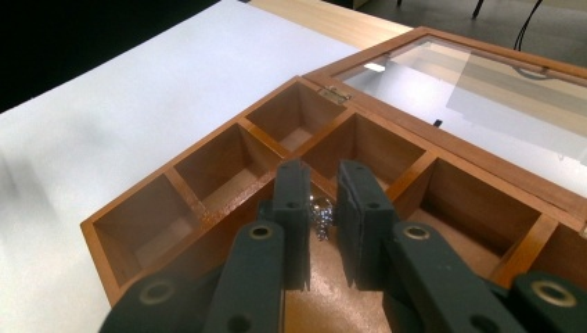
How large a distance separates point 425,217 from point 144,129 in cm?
28.9

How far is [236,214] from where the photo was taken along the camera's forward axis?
0.183 m

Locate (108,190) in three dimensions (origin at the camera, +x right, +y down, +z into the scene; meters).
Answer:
(-0.171, 0.023, 0.278)

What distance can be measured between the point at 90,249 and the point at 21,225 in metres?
0.155

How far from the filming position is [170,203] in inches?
8.93

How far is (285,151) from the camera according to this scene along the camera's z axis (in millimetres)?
200

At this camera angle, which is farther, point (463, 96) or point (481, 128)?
point (463, 96)

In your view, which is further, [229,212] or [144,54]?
[144,54]

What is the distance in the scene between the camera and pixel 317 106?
0.801ft

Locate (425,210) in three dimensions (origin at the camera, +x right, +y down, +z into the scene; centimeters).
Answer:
(9.2, 3.0, 20.8)

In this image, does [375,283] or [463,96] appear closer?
[375,283]

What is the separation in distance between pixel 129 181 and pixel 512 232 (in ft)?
0.983

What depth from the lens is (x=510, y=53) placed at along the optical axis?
282 millimetres

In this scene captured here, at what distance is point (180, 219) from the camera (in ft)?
0.788

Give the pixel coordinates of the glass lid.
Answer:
(485, 89)

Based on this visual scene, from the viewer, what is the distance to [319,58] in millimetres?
346

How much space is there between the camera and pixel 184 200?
0.190 m

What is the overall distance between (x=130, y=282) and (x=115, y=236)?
5.9cm
